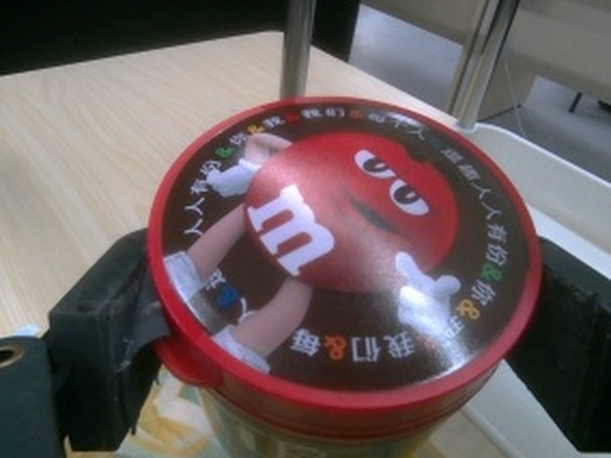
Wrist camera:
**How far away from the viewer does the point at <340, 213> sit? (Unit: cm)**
8 centimeters.

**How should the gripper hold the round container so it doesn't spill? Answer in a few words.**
Keep it upright, grip gently

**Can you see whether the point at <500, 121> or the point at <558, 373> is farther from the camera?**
The point at <500, 121>.

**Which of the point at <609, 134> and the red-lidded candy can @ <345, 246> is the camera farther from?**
The point at <609, 134>.

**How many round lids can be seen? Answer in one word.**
One

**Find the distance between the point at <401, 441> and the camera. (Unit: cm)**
7 centimeters.

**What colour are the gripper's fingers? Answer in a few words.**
Black

